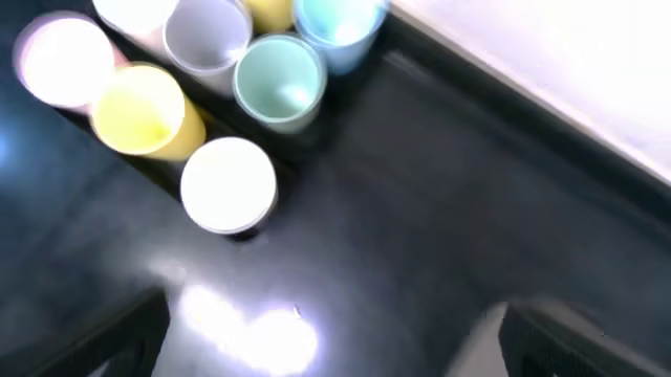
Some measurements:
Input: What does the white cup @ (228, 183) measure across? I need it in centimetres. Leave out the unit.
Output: 8.5
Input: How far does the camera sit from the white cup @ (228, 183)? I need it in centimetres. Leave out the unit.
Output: 29.7
